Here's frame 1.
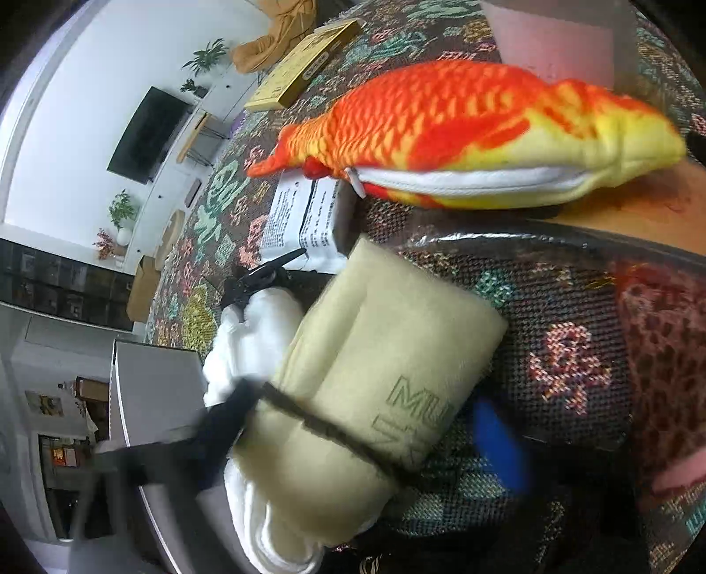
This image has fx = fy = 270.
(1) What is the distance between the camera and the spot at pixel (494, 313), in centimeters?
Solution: 10.6 centimeters
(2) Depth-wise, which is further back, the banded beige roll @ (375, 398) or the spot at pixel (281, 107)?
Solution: the spot at pixel (281, 107)
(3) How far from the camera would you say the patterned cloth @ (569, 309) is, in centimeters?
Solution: 10.6 centimeters
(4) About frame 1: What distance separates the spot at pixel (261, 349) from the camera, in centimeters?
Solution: 13.2 centimeters
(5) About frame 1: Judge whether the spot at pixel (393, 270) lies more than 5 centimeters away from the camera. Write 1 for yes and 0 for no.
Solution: 1
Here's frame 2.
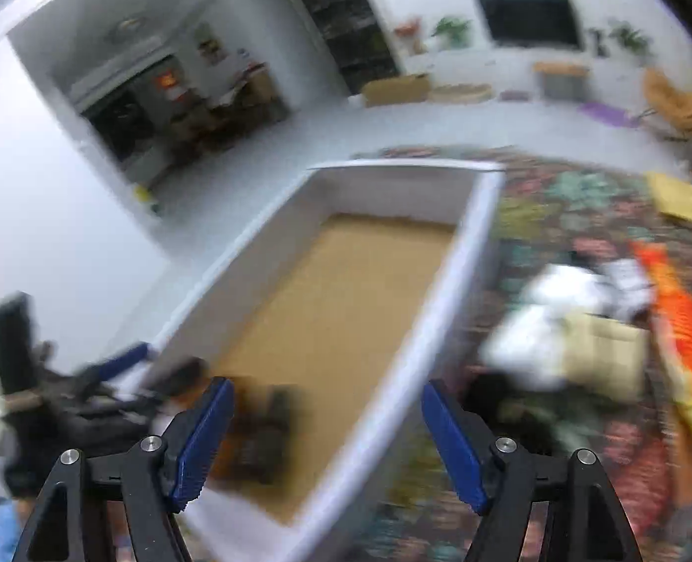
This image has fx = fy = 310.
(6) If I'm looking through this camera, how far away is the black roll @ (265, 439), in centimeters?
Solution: 29.5 centimeters
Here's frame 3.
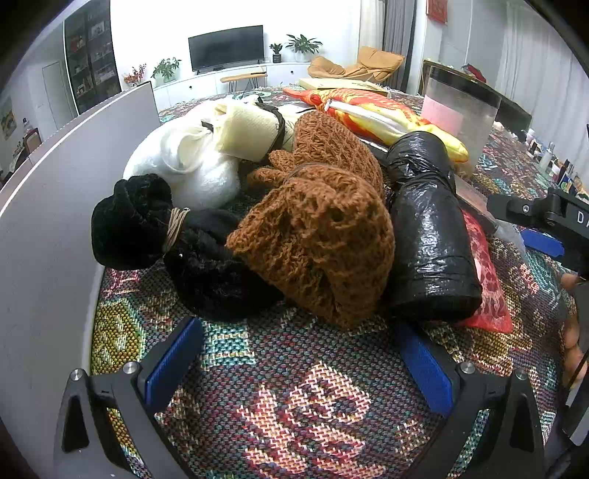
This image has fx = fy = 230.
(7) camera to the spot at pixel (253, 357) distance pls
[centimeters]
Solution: 11.2 centimeters
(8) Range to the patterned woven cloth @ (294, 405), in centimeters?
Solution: 9.7 centimeters
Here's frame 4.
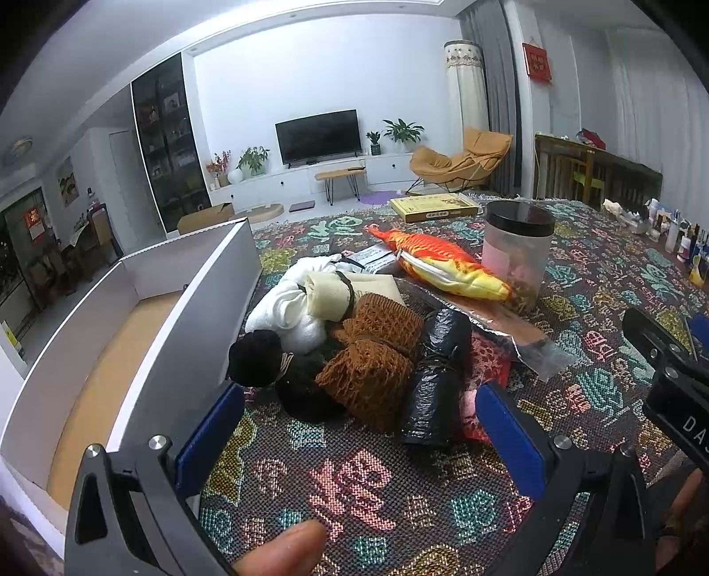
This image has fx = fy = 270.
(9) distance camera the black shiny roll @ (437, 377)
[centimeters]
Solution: 19.1 centimeters
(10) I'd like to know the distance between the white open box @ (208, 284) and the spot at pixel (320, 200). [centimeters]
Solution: 299.8 centimeters
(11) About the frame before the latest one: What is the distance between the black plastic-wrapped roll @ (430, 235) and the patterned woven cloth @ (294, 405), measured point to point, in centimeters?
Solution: 10.4 centimeters
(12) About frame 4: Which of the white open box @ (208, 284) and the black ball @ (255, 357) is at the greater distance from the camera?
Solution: the white open box
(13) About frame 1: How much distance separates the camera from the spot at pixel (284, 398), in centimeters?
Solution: 9.6 centimeters
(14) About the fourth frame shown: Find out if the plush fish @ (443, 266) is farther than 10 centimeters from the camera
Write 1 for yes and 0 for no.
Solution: 1
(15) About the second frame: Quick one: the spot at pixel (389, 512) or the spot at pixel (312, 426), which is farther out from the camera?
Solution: the spot at pixel (312, 426)
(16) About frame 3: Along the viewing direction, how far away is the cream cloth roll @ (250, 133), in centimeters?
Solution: 13.3 centimeters
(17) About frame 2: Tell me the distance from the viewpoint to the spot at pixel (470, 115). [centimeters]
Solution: 188.8 centimeters
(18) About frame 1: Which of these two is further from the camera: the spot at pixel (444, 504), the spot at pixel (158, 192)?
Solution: the spot at pixel (158, 192)
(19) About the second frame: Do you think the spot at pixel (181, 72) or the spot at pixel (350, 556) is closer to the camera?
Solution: the spot at pixel (350, 556)
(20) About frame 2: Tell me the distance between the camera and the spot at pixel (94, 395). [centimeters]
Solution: 15.4 centimeters
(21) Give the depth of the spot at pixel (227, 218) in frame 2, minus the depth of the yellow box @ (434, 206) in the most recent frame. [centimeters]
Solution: 162.7 centimeters
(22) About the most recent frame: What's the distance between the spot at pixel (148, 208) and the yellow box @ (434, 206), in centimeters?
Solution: 406.4 centimeters
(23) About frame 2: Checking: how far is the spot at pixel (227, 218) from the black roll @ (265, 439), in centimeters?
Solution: 224.2 centimeters
